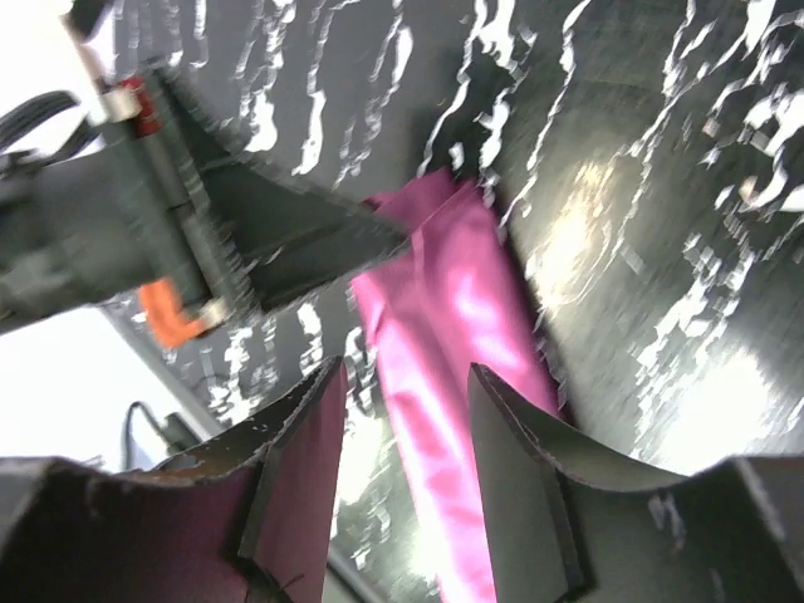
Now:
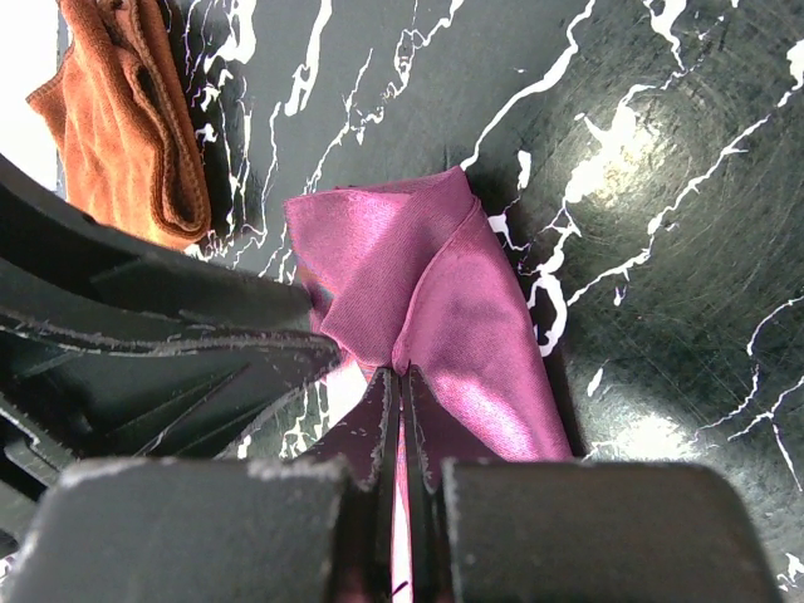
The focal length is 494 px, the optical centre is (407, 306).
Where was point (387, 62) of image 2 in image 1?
[364, 120]
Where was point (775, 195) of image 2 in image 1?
[582, 125]
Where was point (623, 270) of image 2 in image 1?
[526, 192]
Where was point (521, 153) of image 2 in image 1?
[456, 144]
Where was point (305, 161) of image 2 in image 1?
hidden
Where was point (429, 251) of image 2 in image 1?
[412, 208]
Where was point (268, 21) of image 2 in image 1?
[282, 119]
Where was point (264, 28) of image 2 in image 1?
[280, 123]
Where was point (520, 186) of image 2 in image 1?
[459, 166]
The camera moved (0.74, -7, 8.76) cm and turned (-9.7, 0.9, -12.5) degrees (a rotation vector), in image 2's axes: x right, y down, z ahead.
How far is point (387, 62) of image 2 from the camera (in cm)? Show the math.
Same point in image 1: (364, 120)
Lens distortion: small
Corrected for the turn = (364, 120) rotated by (9.7, -0.9, 12.5) degrees = (407, 11)
Disparity in y = 11 - 62 = -51 px
Pixels from centre = 11 - 306 = -295 px
Depth = (focal length × move down - pixels from centre × move ahead) / disparity = (494 × (-7) - (-295) × 8.76) / (-51) = (-3458 - (-2584.2)) / (-51) = -873.8 / (-51) = 17.1 cm
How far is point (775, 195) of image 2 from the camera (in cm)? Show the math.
Same point in image 1: (582, 125)
Lens distortion: small
Corrected for the turn = (582, 125) rotated by (9.7, -0.9, 12.5) degrees = (633, 71)
Disparity in x = 633 - 775 = -142 px
Pixels from centre = 633 - 407 = 226 px
Depth = (focal length × move right - pixels from centre × move ahead) / disparity = (494 × 0.74 - 226 × 8.76) / (-142) = (365.56 - 1979.76) / (-142) = -1614.2 / (-142) = 11.4 cm
